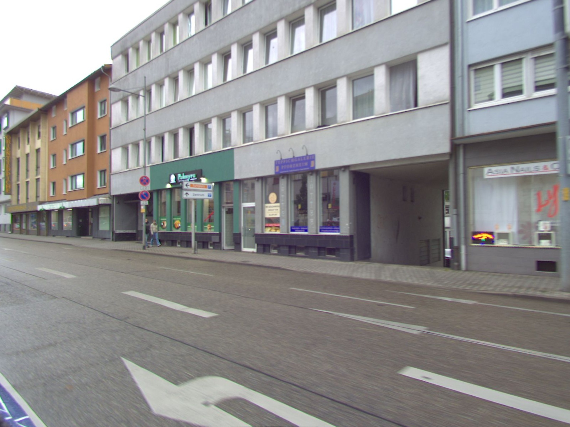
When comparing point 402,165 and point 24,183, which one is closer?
point 402,165

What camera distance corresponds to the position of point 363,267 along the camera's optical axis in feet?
41.9

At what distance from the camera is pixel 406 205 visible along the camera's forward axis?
18.1 metres

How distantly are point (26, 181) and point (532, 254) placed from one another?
49.6 m

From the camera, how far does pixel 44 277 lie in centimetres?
945

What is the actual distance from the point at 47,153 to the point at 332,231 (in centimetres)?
3487

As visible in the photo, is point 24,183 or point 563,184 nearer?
point 563,184

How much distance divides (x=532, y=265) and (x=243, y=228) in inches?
460

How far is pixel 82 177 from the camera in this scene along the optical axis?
29334 millimetres

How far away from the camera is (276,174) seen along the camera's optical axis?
15.8 m

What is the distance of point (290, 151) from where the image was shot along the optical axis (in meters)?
15.3

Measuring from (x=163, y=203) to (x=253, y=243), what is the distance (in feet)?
26.4

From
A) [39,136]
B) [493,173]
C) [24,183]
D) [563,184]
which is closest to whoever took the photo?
[563,184]

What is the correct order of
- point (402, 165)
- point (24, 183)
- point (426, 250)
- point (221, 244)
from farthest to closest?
point (24, 183), point (426, 250), point (221, 244), point (402, 165)

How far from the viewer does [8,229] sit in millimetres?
45901

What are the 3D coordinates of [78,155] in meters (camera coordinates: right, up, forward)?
(-18.43, 5.02, 31.14)

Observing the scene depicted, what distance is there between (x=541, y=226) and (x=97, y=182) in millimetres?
28816

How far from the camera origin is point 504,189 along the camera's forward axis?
10900mm

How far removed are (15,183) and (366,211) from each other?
157 feet

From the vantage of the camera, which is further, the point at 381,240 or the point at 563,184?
the point at 381,240

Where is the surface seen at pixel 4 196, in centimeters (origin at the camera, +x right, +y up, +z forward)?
(-3495, 201, 4320)

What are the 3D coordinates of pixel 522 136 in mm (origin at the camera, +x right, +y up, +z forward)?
(6729, 2130, 10295)

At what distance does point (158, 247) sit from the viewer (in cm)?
2259
